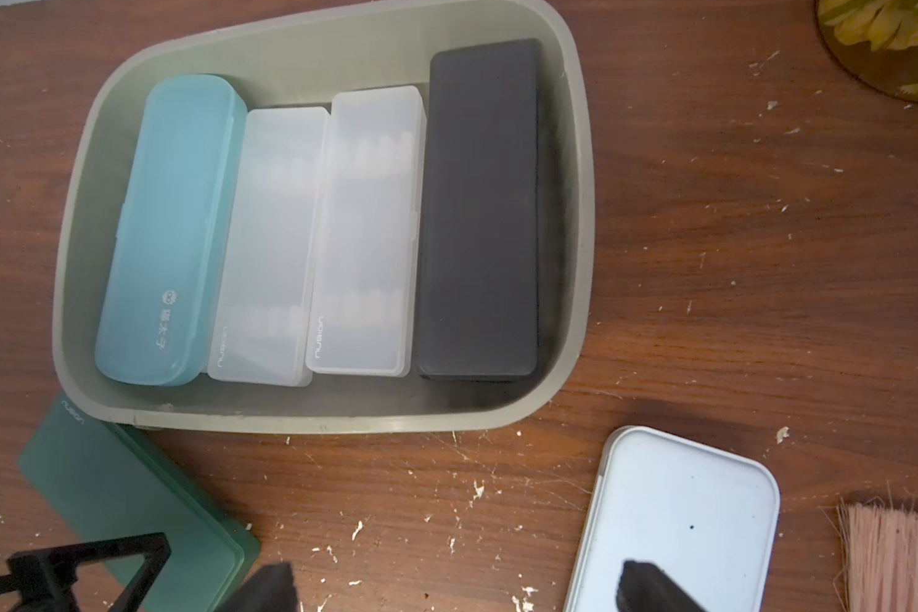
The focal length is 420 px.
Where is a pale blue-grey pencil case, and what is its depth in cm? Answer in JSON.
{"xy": [176, 214], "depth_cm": 30.2}
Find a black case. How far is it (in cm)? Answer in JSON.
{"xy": [476, 270], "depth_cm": 25.3}
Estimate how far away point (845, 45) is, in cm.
27.2
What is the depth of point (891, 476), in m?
0.237
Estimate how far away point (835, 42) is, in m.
0.275
